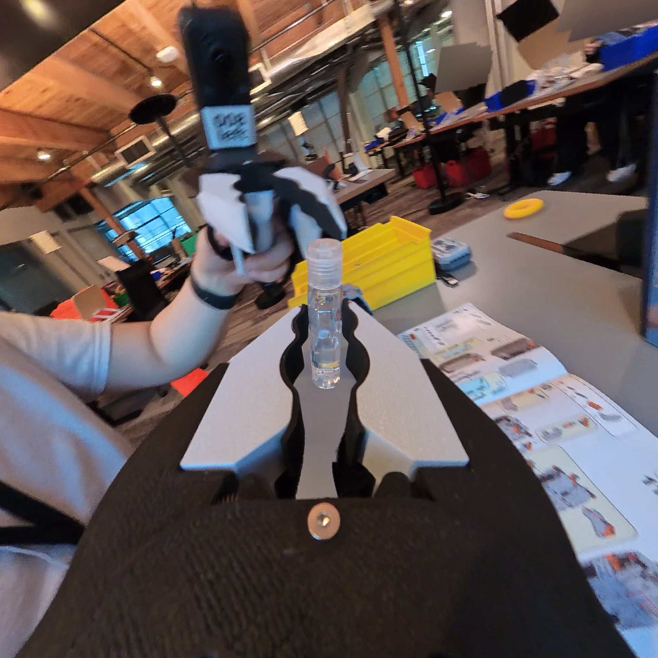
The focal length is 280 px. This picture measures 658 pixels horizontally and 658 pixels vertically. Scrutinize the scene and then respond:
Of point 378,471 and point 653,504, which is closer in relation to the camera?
point 378,471

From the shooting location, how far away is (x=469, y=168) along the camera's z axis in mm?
3293

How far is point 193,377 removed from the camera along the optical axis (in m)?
1.48

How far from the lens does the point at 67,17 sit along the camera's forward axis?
1877 mm

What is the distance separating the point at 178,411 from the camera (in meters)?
0.08

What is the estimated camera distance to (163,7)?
3.57 meters

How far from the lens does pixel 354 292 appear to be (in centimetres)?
38.5

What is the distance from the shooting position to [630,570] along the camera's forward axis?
165 mm

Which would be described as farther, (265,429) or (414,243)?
(414,243)

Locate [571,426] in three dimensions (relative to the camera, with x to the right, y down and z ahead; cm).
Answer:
(20.5, 8.2, 23.4)

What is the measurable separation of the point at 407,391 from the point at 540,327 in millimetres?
350

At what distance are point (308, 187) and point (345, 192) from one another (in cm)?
165.2

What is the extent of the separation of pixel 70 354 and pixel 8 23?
319.1 centimetres

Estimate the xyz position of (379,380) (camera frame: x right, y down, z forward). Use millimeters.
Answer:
(16, 16, 87)

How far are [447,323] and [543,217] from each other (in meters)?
0.35

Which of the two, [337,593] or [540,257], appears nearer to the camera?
[337,593]

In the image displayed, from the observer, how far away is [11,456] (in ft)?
0.84
